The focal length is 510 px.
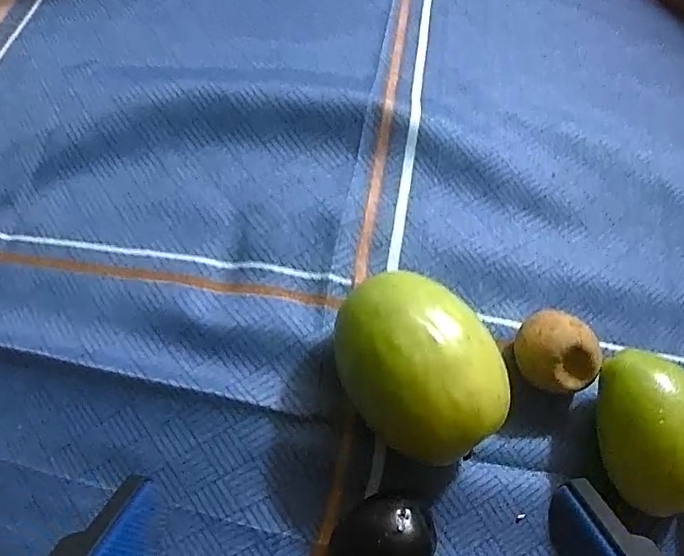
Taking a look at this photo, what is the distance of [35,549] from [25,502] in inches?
0.57

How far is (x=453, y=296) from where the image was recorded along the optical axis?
12.1 cm

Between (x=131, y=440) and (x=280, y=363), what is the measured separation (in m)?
0.049

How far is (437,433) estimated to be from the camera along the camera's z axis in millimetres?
108

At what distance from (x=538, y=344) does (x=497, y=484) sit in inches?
1.61

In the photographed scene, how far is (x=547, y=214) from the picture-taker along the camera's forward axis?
0.161 meters

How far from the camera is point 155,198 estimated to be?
0.523ft

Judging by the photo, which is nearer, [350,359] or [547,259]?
[350,359]

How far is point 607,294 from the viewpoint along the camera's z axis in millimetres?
152

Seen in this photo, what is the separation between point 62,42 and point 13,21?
50 millimetres

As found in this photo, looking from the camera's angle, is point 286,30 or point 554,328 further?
point 286,30

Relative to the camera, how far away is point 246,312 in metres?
0.143

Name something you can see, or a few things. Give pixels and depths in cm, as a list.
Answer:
- green fruit (422, 366): 10.8 cm
- dark plum (384, 538): 10.4 cm
- small brown fruit (556, 350): 12.5 cm

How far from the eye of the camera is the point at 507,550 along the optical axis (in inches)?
4.82

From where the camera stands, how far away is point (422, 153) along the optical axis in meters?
0.166

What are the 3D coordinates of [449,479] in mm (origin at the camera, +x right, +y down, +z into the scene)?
(30, 55, 128)

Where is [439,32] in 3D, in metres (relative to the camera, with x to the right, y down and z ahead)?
(0.040, -0.104, 0.192)
